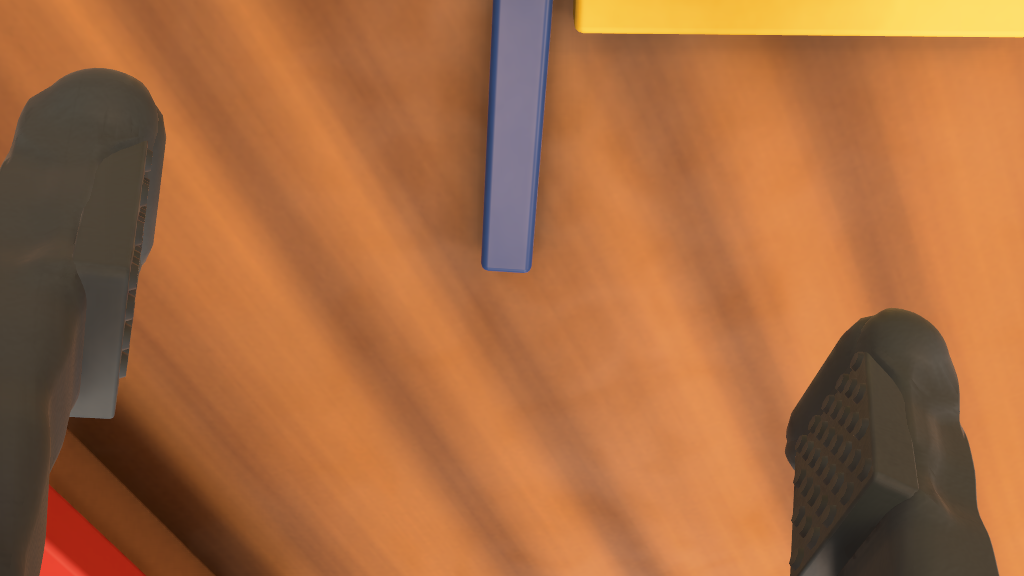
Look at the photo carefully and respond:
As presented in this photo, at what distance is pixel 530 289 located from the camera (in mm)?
244

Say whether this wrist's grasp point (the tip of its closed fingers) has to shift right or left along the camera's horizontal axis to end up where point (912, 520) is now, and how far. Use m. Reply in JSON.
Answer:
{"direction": "right", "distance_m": 0.046}

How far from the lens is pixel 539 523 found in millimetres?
293

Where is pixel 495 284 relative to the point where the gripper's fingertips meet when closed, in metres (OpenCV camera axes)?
(-0.004, 0.001, 0.108)

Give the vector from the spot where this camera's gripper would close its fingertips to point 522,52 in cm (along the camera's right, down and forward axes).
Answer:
(0.3, -5.0, 6.3)

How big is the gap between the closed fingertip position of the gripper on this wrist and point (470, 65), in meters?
0.09

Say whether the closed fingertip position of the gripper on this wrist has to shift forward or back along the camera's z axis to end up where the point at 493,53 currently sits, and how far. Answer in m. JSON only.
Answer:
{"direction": "forward", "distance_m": 0.063}

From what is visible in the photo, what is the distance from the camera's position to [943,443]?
0.383 ft

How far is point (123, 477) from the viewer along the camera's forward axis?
287 mm

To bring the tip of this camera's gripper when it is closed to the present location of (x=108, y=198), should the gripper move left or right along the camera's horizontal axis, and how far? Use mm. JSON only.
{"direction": "left", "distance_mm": 44}

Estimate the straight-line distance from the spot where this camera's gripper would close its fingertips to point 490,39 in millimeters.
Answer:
90

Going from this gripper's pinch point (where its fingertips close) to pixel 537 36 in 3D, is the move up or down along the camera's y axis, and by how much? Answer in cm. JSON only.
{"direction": "up", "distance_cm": 5.3}

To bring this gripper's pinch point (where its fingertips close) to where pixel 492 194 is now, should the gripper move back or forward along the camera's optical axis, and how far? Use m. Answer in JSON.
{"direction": "forward", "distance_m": 0.082}

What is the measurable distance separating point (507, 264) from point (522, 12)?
63 mm

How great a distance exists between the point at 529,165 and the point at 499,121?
0.043 feet

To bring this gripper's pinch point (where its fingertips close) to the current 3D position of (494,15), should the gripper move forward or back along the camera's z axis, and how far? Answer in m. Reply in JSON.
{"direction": "forward", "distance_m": 0.059}

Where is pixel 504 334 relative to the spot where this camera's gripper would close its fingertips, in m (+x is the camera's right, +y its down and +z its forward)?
(-0.001, 0.015, 0.116)

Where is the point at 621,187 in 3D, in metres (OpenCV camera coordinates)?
(0.027, -0.025, 0.226)

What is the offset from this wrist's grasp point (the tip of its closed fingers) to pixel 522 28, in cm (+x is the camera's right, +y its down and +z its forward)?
(0.3, -5.4, 6.0)
